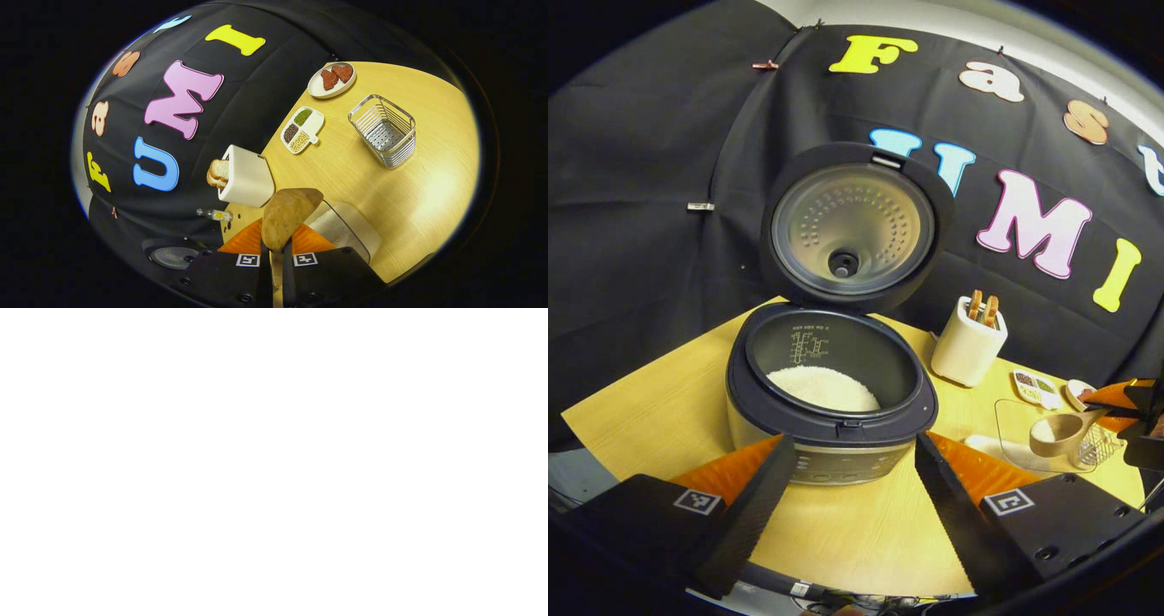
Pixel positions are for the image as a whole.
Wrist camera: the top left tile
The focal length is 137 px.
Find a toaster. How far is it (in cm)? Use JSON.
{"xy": [246, 179], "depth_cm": 37.7}
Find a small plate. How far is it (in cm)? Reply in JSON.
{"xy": [318, 85], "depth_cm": 44.2}
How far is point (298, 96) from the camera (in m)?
0.639
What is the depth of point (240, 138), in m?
0.630
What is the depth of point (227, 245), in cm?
7.6
